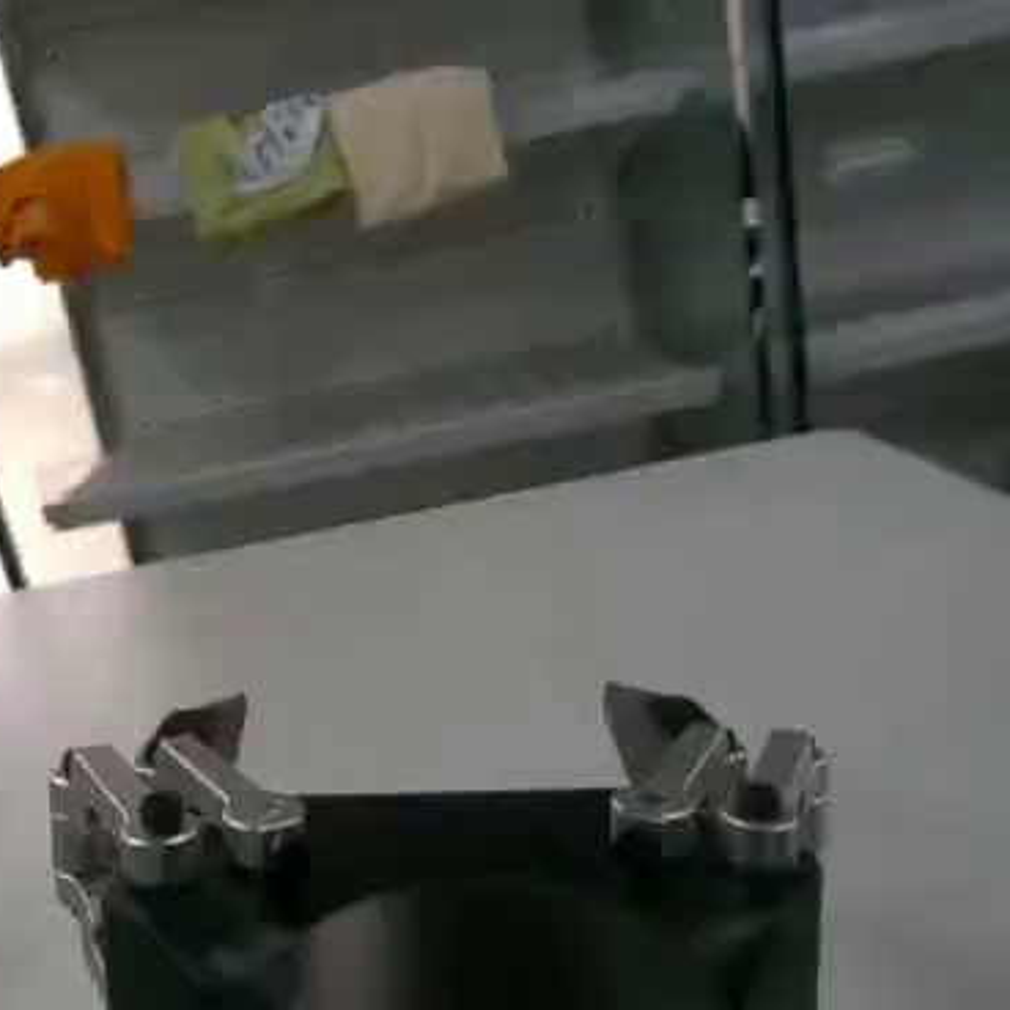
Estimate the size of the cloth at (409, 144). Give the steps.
True size ≈ 18.3 cm
Edge pixels: (347, 163), (494, 119)
Size in the image = √((494 − 347)² + (163 − 119)²) = 153 px
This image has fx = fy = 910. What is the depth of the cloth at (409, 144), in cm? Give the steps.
Depth = focal length × true size / size in the image = 910 × 18.3 / 153 = 108.8 cm
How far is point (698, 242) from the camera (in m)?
1.19
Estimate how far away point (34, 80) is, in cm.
142.6
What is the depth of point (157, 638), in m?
0.52
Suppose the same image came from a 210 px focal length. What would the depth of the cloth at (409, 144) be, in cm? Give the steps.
Depth = focal length × true size / size in the image = 210 × 18.3 / 153 = 25.1 cm
